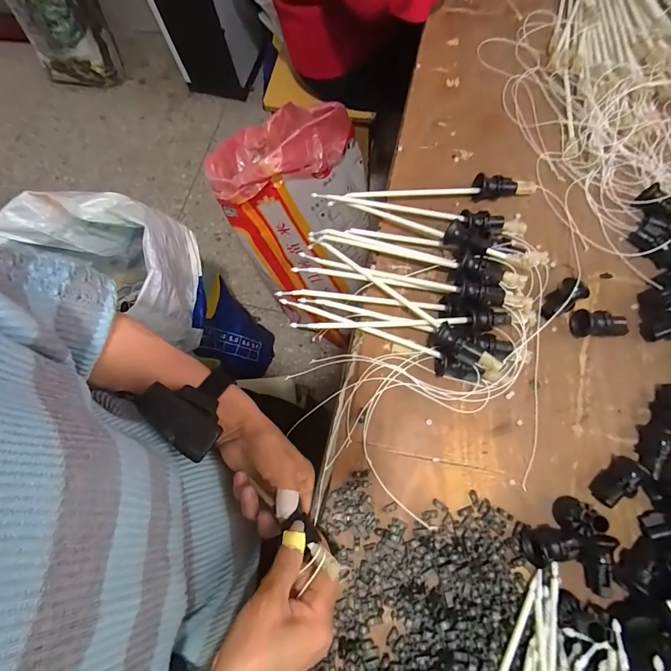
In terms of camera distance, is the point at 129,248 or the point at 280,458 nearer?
the point at 280,458

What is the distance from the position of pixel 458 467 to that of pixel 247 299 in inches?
35.40

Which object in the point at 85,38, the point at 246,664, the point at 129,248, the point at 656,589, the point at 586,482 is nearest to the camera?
the point at 246,664

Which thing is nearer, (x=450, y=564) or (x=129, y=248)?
(x=450, y=564)

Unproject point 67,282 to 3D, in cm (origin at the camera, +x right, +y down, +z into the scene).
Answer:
(-21.0, -4.1, 28.4)

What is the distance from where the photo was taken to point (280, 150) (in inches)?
22.82

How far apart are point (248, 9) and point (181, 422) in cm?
125.6

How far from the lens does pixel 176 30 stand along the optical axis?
4.061ft

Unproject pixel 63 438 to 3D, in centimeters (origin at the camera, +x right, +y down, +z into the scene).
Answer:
(-14.5, 5.5, 19.3)

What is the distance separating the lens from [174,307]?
0.577 meters

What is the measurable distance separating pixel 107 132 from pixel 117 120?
0.062 m

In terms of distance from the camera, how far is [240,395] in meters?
0.344

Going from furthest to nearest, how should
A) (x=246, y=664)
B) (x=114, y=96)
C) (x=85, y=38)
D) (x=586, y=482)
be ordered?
(x=114, y=96)
(x=85, y=38)
(x=586, y=482)
(x=246, y=664)

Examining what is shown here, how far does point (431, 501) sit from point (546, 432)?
136mm

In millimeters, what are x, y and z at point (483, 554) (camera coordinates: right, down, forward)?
(134, 198, 328)

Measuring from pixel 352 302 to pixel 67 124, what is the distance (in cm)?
164.3

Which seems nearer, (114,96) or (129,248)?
(129,248)

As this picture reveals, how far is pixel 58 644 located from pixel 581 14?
816mm

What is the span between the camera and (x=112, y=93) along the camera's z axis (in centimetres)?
137.6

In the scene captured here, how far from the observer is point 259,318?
1.099 metres

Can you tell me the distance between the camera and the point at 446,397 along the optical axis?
373 mm

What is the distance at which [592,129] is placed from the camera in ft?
1.431

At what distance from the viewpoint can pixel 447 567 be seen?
32.4cm
